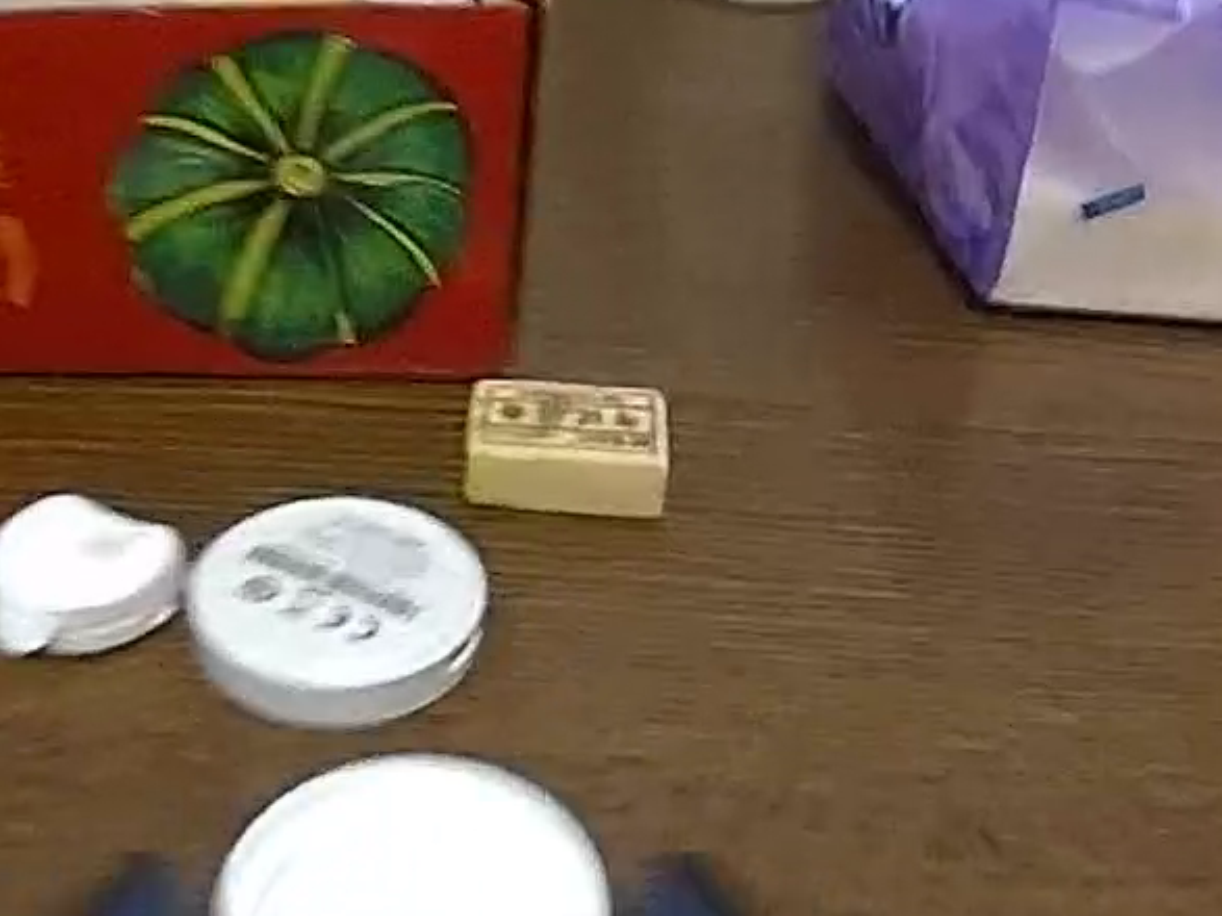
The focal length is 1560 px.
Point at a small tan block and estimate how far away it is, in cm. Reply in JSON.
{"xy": [544, 442], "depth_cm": 24.1}
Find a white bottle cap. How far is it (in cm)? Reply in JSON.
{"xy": [336, 613], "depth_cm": 21.2}
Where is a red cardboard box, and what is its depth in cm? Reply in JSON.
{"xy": [140, 188], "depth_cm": 25.1}
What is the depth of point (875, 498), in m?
0.252
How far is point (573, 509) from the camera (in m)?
0.244
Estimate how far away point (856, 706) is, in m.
0.212
